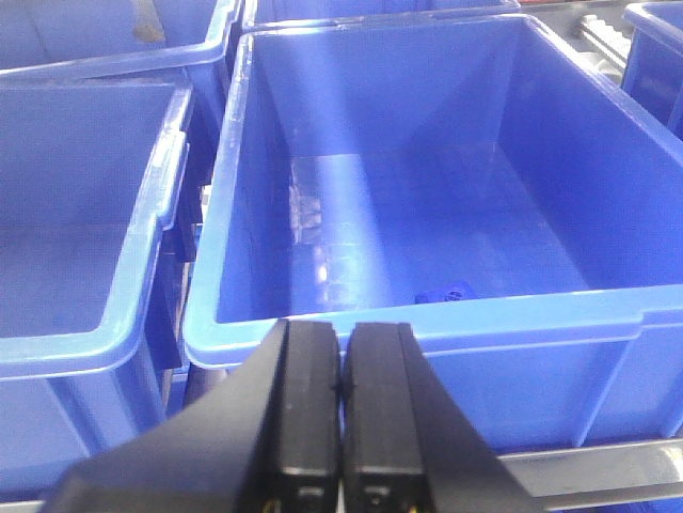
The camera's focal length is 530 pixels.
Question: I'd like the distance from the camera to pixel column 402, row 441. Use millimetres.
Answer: About 78 mm.

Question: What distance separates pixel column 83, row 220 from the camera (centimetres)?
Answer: About 61.1 cm.

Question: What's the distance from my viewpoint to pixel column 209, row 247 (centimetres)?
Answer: About 33.0 cm.

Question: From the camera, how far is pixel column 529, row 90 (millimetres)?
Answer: About 620 mm.

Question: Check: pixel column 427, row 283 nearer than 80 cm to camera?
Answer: Yes.

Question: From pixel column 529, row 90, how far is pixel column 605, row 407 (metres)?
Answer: About 0.390 m.

